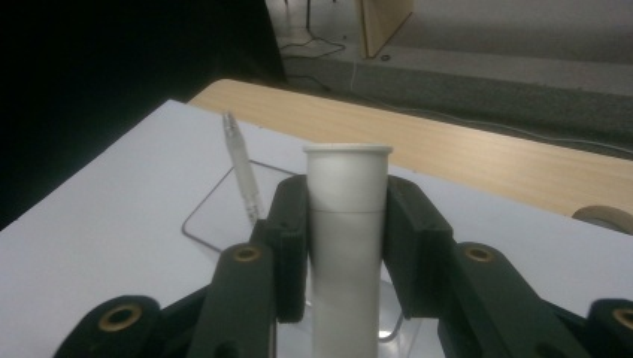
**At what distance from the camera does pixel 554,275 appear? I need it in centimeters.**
I'd say 22.3 centimeters.

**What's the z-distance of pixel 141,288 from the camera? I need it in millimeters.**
About 287 millimeters from the camera.

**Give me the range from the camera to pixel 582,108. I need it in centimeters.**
About 125.4 centimeters.

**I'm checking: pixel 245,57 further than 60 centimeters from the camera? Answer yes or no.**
Yes.

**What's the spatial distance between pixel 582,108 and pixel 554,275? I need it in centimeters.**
approx 139.5 centimeters

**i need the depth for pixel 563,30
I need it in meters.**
Its depth is about 1.547 meters.

